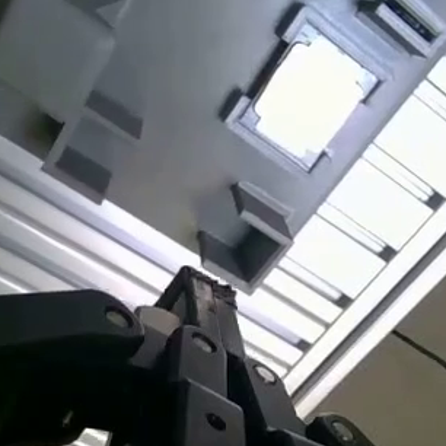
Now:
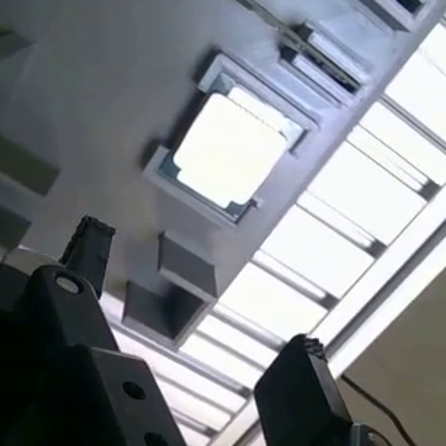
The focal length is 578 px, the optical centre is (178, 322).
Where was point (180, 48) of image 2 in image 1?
[265, 2]
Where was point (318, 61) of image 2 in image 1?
[399, 12]
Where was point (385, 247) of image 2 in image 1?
[444, 199]
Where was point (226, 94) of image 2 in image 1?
[308, 44]
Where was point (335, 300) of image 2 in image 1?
[394, 252]
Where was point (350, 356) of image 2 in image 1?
[401, 311]
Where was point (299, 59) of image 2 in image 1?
[382, 8]
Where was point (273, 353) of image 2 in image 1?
[331, 306]
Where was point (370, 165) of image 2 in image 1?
[435, 118]
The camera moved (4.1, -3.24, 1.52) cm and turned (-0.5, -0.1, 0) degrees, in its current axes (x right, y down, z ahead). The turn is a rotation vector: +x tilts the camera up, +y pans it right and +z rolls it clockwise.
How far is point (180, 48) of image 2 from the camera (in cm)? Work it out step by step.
Match in image 1: (265, 2)
Lens distortion: small
Without the rotation = (265, 2) rotated by (0.5, 0.1, 0) degrees = (266, -5)
Parallax in x = 266 - 180 = 86 px
Pixels from centre = 266 - 178 = 88 px
Depth = (focal length * move right - pixels from centre * move ahead) / parallax = (578 * 4.1 - 88 * 1.52) / 86 = (2369.8 - 133.76) / 86 = 2236.04 / 86 = 26.0 cm
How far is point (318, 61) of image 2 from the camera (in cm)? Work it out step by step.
Match in image 1: (399, 12)
Lens distortion: small
Without the rotation = (399, 12) rotated by (0.5, 0.1, 0) degrees = (401, 5)
Parallax in x = 401 - 318 = 83 px
Pixels from centre = 401 - 178 = 223 px
Depth = (focal length * move right - pixels from centre * move ahead) / parallax = (578 * 4.1 - 223 * 1.52) / 83 = (2369.8 - 338.96) / 83 = 2030.84 / 83 = 24.5 cm
